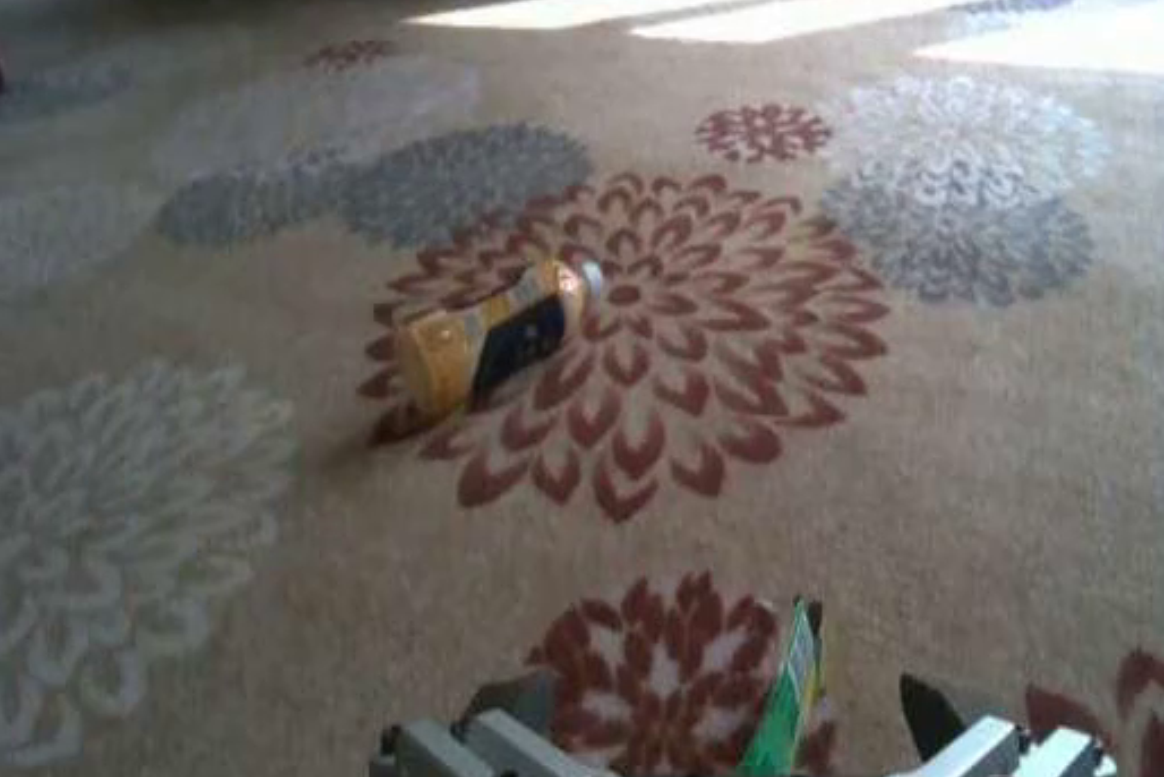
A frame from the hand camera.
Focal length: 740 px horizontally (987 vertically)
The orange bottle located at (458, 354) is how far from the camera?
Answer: Seen from the camera, the orange bottle located at (458, 354) lies at a depth of 66.4 centimeters.
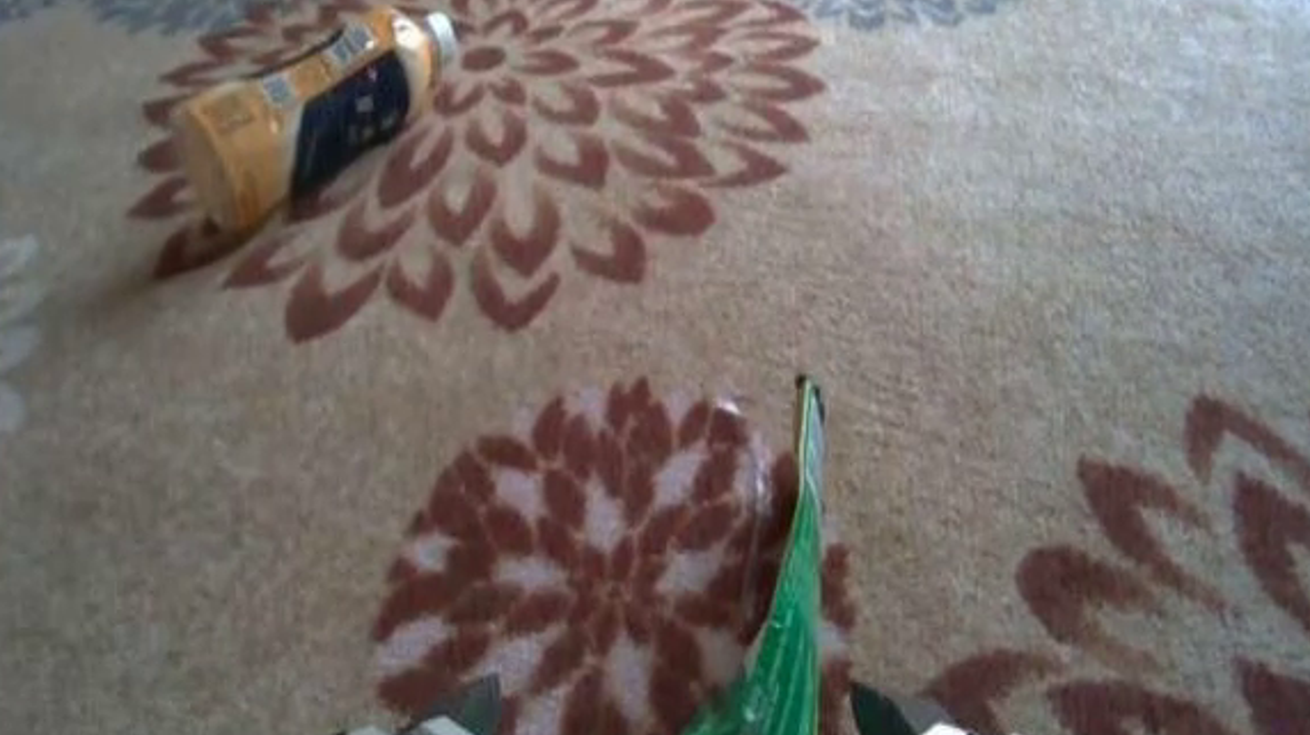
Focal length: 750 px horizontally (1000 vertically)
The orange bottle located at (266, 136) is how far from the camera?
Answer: Seen from the camera, the orange bottle located at (266, 136) lies at a depth of 48.4 centimeters.
